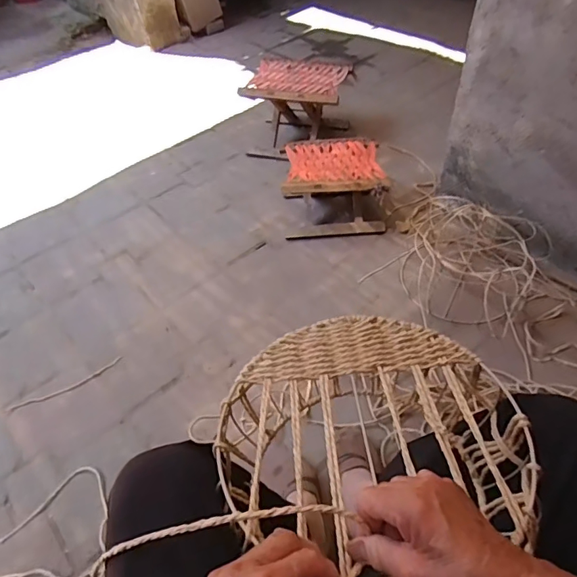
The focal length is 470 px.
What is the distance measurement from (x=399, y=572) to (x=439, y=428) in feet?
0.48

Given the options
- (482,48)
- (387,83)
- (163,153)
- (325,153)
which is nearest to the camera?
(482,48)

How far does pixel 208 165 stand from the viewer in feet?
5.36

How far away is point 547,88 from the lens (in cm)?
104.2

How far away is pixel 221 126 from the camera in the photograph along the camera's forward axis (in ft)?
6.14

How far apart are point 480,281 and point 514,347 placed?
18.4 cm

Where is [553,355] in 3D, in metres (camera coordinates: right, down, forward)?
(0.615, 0.157, 1.094)

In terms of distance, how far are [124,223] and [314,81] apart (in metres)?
0.76

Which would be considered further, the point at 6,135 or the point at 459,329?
the point at 6,135

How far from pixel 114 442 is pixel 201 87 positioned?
1.69 m

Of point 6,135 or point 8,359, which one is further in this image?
point 6,135

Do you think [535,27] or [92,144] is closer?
[535,27]

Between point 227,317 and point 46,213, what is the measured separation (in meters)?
0.73

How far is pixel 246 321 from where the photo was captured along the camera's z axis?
1.17 metres

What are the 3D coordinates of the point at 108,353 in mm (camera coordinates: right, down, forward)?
(-423, 154, 1109)

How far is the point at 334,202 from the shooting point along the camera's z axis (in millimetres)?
1471

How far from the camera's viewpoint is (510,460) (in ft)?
1.58

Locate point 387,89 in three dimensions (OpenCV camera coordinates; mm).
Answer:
(438, -881, 2088)

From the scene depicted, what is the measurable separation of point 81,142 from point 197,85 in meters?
0.60

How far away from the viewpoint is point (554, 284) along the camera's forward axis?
4.031ft

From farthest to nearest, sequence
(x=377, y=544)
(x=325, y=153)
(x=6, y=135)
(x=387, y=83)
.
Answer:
(x=387, y=83) > (x=6, y=135) > (x=325, y=153) > (x=377, y=544)

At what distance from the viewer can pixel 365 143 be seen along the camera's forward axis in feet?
4.43

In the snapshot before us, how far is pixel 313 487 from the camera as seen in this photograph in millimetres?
821
